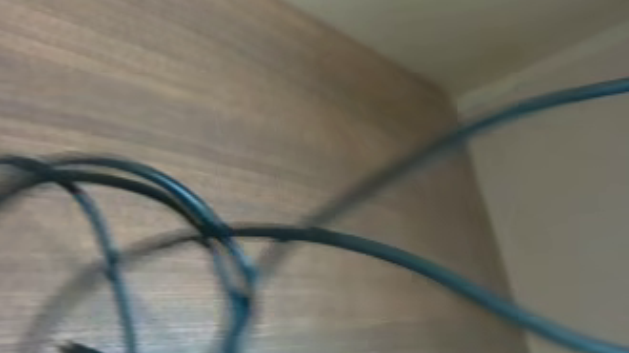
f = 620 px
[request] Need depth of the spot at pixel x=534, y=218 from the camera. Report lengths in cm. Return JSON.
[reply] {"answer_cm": 99.7}
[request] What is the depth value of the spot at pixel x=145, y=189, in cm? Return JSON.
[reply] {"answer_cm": 46.5}
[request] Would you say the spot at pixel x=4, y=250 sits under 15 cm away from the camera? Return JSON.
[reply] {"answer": false}
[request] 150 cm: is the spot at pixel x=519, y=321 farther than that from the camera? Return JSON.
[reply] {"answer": false}
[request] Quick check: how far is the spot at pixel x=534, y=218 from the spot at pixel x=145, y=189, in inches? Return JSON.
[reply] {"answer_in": 28.4}
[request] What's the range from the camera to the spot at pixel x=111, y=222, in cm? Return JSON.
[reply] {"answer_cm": 43.4}
